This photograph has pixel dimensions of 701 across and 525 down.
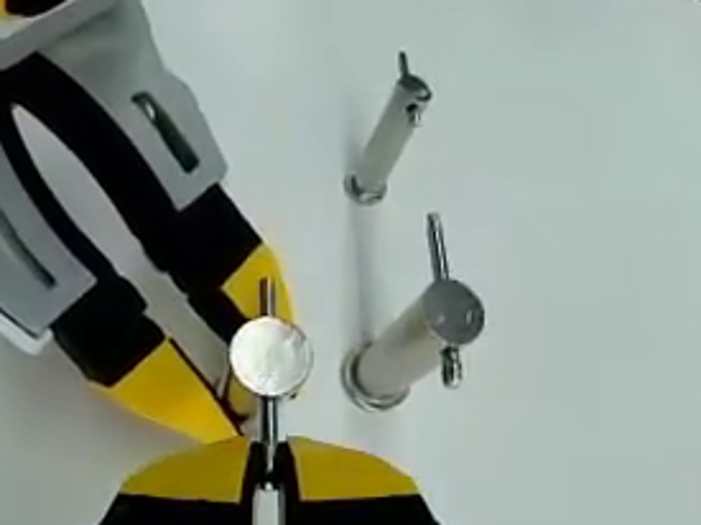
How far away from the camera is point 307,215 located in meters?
0.220

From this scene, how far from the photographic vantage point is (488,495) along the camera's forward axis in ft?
0.613

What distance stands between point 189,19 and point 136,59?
0.152 meters

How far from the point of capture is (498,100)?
29.7 cm

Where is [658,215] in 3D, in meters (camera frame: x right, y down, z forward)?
(0.194, -0.023, 0.297)

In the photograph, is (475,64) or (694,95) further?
(694,95)

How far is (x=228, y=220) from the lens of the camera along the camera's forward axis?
5.72 inches

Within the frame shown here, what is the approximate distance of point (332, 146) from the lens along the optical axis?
0.242 meters

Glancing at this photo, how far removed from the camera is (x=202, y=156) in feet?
0.464

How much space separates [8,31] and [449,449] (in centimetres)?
18.9

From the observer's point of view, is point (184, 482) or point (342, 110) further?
point (342, 110)

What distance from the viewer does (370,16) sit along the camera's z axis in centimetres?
30.2

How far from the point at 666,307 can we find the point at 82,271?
0.922ft

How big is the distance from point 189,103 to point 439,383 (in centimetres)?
13.5

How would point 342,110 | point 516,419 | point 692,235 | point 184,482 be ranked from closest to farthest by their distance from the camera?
point 184,482 < point 516,419 < point 342,110 < point 692,235

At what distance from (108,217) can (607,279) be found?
0.236m

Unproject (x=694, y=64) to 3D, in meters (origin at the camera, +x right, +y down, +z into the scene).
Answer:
(0.363, -0.181, 0.442)

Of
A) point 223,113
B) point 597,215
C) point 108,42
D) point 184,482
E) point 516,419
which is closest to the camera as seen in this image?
point 184,482

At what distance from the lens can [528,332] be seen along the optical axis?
0.226 metres

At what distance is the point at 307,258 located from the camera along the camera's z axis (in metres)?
0.211

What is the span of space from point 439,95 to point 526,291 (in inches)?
4.59

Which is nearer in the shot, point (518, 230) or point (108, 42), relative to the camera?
point (108, 42)

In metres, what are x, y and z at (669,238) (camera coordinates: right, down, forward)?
(0.197, -0.009, 0.290)
